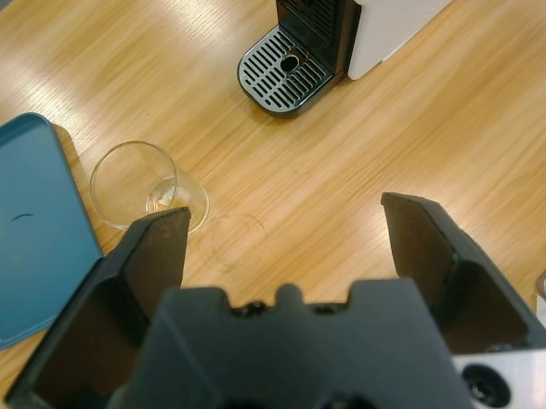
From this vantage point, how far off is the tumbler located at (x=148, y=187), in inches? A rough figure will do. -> It's about 12 in away.
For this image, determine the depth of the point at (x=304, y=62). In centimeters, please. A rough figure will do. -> Roughly 29 cm from the viewpoint.
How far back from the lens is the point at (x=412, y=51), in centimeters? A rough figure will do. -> It's roughly 30 cm from the lens.
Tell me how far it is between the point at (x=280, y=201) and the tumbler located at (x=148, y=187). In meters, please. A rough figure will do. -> Roughly 0.14 m in a straight line.
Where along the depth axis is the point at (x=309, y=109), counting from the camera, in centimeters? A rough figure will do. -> The camera is 30 cm from the point at (x=309, y=109).
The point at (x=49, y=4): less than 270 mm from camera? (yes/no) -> No.
